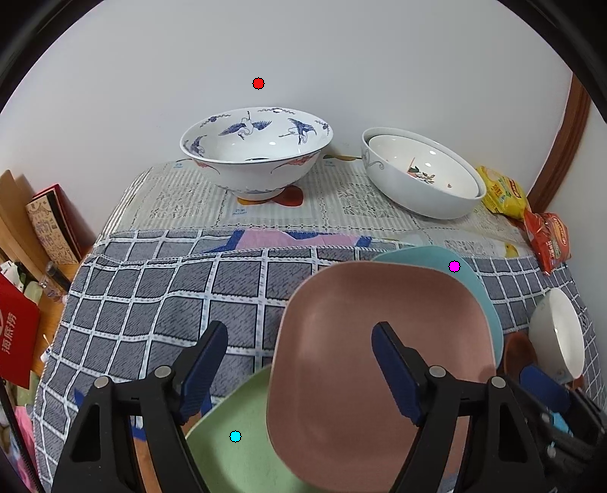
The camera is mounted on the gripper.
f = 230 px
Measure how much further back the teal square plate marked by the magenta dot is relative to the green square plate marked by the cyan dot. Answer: 8.2cm.
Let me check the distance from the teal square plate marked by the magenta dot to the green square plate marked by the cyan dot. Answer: 24.6cm.
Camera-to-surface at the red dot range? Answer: 26.7cm.
